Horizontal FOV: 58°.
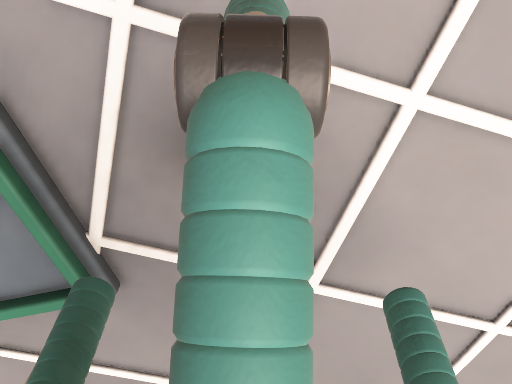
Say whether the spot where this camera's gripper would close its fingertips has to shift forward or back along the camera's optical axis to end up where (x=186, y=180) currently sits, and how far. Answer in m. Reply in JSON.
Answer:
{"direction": "back", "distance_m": 0.087}

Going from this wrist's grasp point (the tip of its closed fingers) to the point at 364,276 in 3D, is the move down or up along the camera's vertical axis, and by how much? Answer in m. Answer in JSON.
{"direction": "down", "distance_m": 0.030}

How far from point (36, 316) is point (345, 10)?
206 millimetres

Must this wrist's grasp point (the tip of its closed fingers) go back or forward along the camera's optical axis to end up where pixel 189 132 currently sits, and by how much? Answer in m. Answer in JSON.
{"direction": "back", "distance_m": 0.086}

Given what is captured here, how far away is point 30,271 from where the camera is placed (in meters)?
0.203

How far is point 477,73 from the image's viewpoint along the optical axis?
0.505 ft

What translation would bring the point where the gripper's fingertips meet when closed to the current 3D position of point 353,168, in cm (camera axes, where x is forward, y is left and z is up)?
(4.5, -3.9, 1.9)

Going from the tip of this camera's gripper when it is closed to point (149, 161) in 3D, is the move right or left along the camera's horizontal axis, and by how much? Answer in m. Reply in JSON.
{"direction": "left", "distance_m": 0.040}

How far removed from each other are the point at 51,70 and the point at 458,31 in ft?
0.439

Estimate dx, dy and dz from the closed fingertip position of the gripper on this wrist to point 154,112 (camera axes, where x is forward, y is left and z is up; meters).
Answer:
(0.032, 0.035, 0.038)

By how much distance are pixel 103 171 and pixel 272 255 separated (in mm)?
149

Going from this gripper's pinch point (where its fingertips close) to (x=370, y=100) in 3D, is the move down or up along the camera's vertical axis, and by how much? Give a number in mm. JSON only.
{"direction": "up", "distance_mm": 41}

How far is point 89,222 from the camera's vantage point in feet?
0.634

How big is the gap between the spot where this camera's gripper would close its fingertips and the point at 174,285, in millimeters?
101

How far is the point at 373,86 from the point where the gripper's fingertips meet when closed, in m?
0.064

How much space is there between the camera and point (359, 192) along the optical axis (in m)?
0.180

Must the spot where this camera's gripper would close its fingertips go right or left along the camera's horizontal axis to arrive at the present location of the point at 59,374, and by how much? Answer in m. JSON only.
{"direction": "left", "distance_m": 0.049}

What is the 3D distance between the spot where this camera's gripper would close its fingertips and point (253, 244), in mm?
92

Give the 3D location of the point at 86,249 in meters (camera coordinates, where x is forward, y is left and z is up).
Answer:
(0.195, 0.072, -0.025)

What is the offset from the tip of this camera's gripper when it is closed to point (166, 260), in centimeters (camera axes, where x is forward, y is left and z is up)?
(7.2, 3.9, -2.1)
